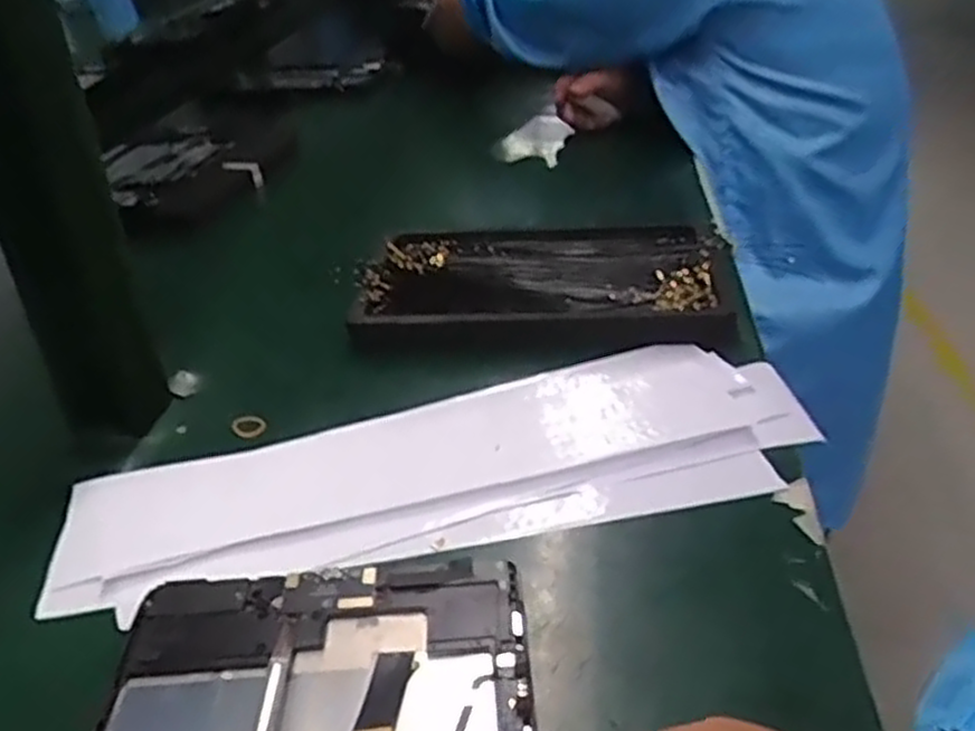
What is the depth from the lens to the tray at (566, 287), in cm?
58.2
